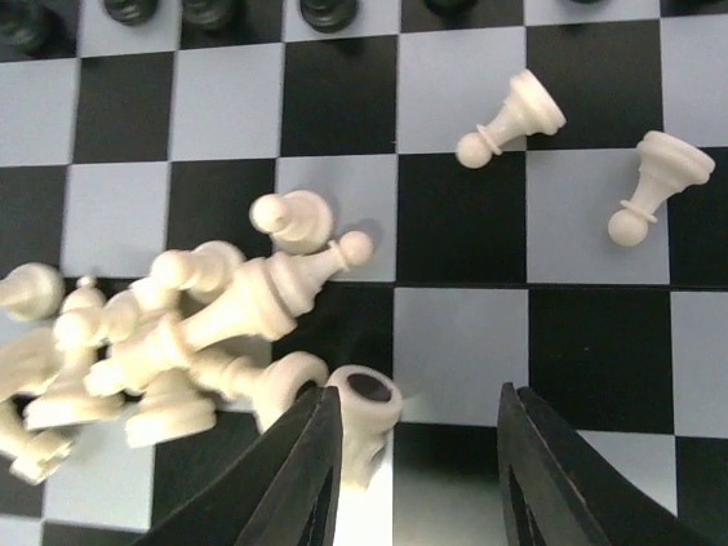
Relative to the gripper, the chequered black-and-white board at [678, 346] is on the right.
Relative to the gripper, the cream-white pawn at [673, 165] is on the right.
Along the gripper's pointing direction, the cream-white pawn at [673, 165] lies ahead of the fingertips by 1 inch.
Per the wrist feed, pointing the jaws at the cream-white pawn at [673, 165] needs a move up.
Relative to the camera, the chequered black-and-white board at [678, 346] sits at a depth of 4 inches.
